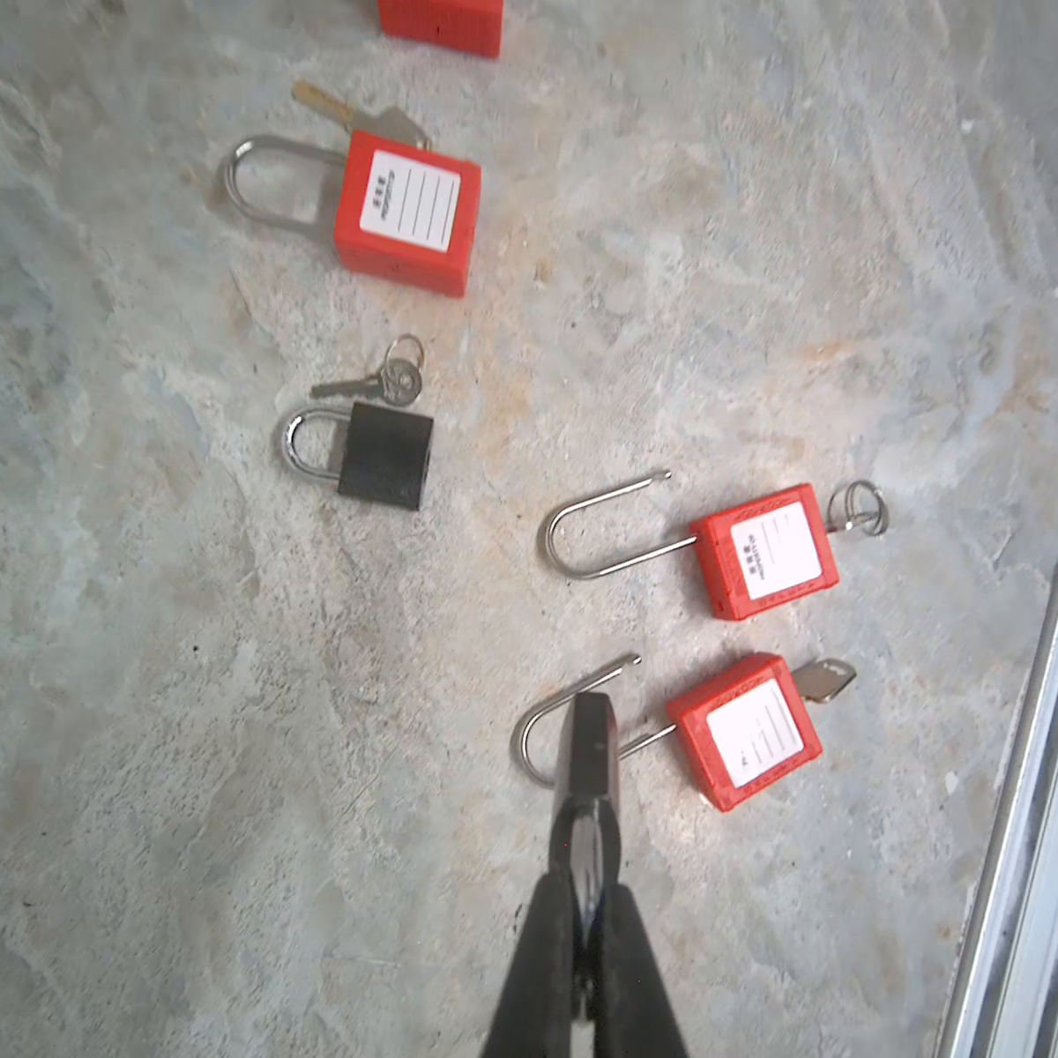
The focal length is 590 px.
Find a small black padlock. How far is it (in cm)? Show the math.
Position in the image: (384, 460)
Edge pixels: (281, 433), (428, 464)
Span in the image = sqrt((428 - 281)^2 + (464 - 433)^2) = 150 px
True span: about 5.3 cm
Distance = focal length * true span / span in the image = 590 * 5.3 / 150 = 20.8 cm
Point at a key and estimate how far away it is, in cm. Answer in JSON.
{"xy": [391, 122], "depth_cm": 22.5}
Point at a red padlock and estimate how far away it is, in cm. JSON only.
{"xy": [408, 192], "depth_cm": 20.6}
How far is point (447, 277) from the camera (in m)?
0.213
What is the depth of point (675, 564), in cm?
23.8
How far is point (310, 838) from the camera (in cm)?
20.8
